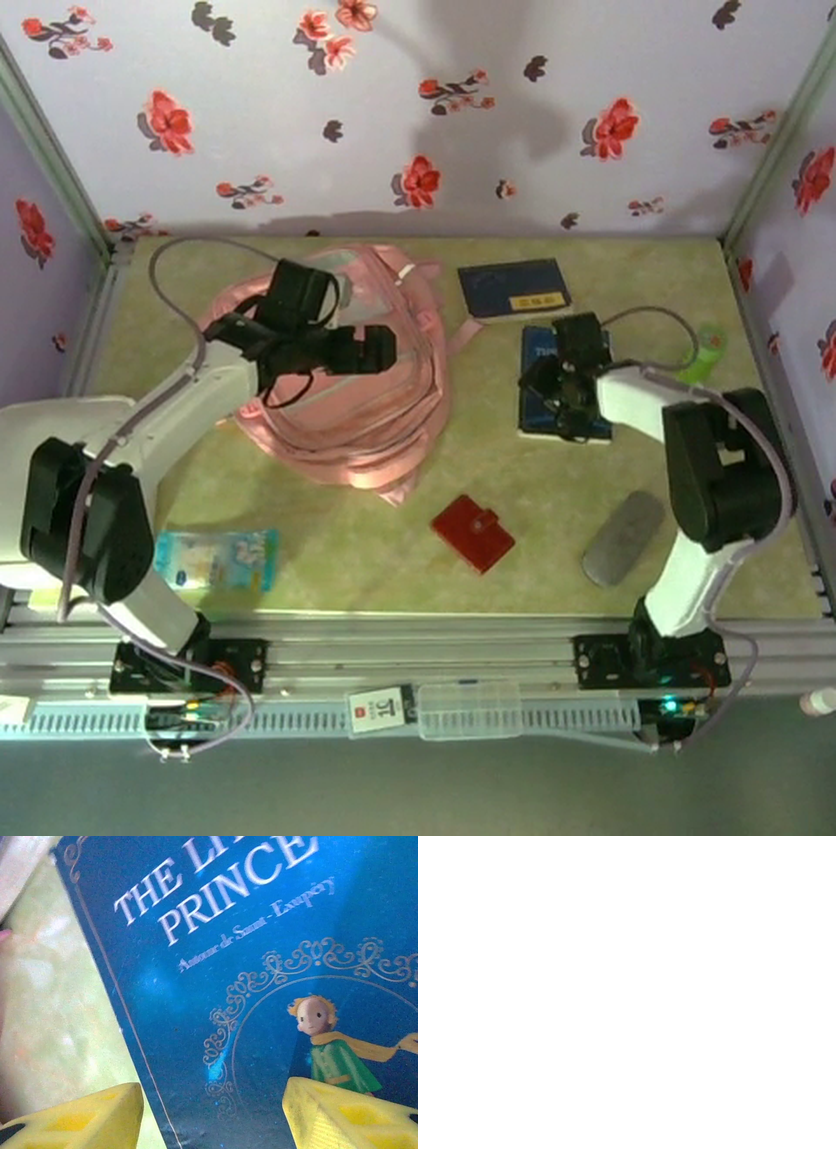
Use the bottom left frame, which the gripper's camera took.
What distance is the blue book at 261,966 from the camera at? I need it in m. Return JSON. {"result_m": 0.090}
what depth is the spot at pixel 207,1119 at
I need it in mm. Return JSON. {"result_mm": 104}
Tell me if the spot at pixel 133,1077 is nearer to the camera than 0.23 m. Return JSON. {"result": true}
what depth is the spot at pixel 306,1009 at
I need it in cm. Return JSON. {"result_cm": 8.6}
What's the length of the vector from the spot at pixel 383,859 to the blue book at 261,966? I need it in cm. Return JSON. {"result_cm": 4.7}
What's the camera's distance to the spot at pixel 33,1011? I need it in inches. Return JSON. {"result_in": 6.3}
